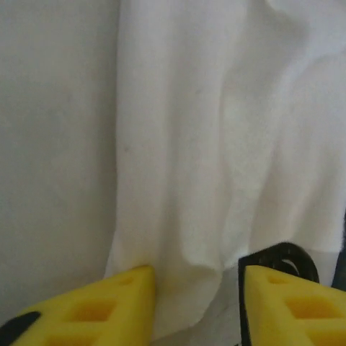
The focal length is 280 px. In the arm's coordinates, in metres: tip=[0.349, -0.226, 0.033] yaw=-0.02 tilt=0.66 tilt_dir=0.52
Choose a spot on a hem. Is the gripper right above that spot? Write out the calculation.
Hem: pixel (187, 289)
Where the gripper would land: (195, 278)
Offset right in the picture: about -0.002 m
Offset up in the picture: about -0.005 m
Picture right, in the arm's axes = (cos(yaw), sin(yaw)) = (cos(-0.02), sin(-0.02)) = (1.000, -0.020)
Picture up, in the arm's axes = (-sin(yaw), cos(yaw)) = (0.020, 1.000)
Move = offset right * picture right + offset up * picture up = -0.002 * (1.000, -0.020) + (-0.005) * (0.020, 1.000) = (-0.002, -0.005) m
New position = tip + move = (0.349, -0.226) + (-0.002, -0.005) = (0.347, -0.231) m
Length of the move = sqrt((-0.002)^2 + (-0.005)^2) = 0.005 m
Lined up (within 0.02 m)? 0.005 < 0.02, so yes
